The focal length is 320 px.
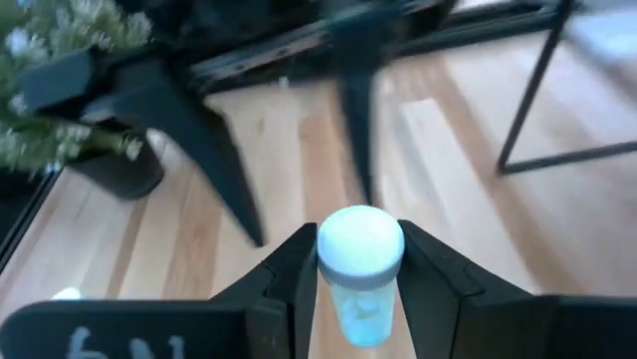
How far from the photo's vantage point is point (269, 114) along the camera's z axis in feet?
1.430

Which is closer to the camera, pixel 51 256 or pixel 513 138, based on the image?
pixel 513 138

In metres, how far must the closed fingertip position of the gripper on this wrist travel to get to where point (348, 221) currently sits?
0.013

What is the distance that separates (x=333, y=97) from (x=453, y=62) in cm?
17.5

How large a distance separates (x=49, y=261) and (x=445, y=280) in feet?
1.342

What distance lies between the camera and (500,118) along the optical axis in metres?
0.366

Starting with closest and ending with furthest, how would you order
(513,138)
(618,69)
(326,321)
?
(326,321)
(513,138)
(618,69)

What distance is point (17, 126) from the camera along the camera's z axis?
23.7cm

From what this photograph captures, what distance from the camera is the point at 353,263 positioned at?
0.087 m

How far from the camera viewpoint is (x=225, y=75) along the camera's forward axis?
0.466 feet

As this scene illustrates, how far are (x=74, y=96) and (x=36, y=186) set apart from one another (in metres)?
0.404

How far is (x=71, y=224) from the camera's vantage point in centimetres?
35.9

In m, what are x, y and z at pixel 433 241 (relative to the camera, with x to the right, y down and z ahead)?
(0.030, 0.016, 0.088)

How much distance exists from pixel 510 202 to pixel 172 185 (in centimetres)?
35.6

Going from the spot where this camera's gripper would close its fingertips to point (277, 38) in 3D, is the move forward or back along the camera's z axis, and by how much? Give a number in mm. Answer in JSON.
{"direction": "forward", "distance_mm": 27}

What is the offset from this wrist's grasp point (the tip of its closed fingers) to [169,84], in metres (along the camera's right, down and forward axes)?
(-0.067, -0.054, 0.009)

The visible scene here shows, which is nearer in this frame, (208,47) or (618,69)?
(208,47)

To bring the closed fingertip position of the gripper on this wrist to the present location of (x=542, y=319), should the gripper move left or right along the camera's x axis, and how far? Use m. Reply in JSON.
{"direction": "right", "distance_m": 0.019}

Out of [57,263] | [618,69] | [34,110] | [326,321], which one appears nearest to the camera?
[34,110]

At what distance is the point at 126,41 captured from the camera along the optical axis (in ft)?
0.898

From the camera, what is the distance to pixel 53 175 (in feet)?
1.386

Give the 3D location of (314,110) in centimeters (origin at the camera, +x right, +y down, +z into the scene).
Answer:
(-1.1, -9.5, 42.6)

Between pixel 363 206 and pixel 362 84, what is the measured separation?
5.3 centimetres

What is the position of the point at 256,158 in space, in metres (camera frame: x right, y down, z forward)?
(-0.079, -0.029, 0.383)

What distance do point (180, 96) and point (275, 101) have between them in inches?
13.44

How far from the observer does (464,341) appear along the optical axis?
62 millimetres
